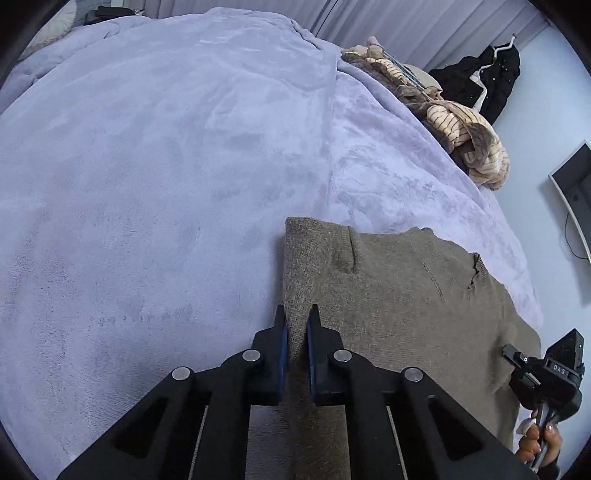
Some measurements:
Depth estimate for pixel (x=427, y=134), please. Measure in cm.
Close to 41.4cm.
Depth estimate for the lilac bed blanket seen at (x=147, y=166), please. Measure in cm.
Close to 12.9cm.
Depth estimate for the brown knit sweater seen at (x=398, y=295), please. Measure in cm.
Close to 16.5cm.
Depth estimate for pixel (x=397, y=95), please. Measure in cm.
Close to 48.7cm.
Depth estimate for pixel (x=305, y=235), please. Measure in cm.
Close to 15.3cm.
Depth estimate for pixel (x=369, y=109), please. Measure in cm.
Close to 34.8cm.
